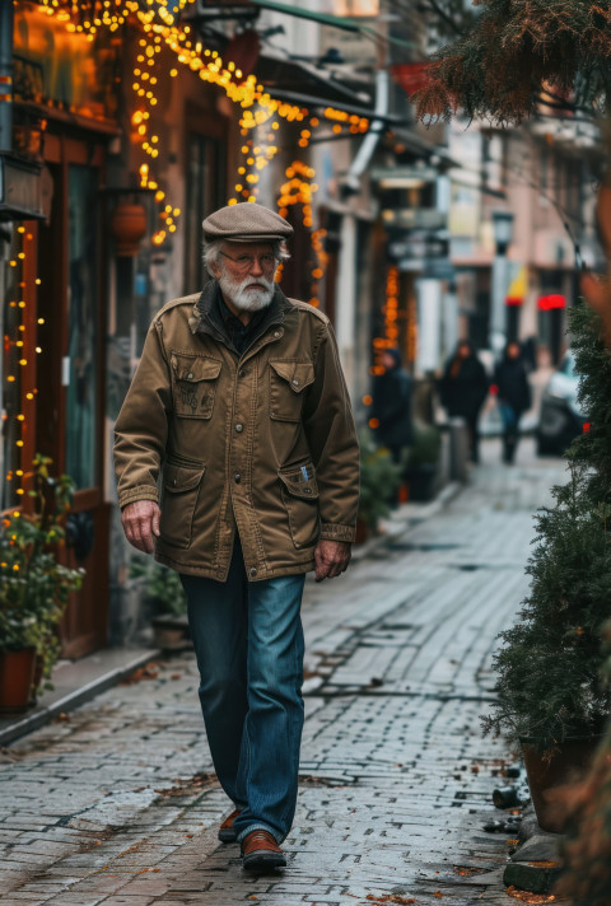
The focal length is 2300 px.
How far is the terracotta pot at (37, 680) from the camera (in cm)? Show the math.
Endpoints: (38, 655), (34, 706)
Real span ≈ 23.0 cm
Apparent span = sqrt((38 - 34)^2 + (706 - 655)^2) = 51 px
Distance from the camera = focal length * real span / apparent span = 2300 * 23.0 / 51 = 1037.3 cm
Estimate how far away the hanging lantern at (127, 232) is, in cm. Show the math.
Endpoints: (129, 202), (129, 256)
Real span ≈ 30.6 cm
Apparent span = 256 - 202 = 54 px
Distance from the camera = focal length * real span / apparent span = 2300 * 30.6 / 54 = 1303.3 cm
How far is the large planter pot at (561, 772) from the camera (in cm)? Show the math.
Endpoints: (559, 742), (558, 832)
Real span ≈ 27.2 cm
Apparent span = sqrt((559 - 558)^2 + (832 - 742)^2) = 90 px
Distance from the camera = focal length * real span / apparent span = 2300 * 27.2 / 90 = 695.1 cm
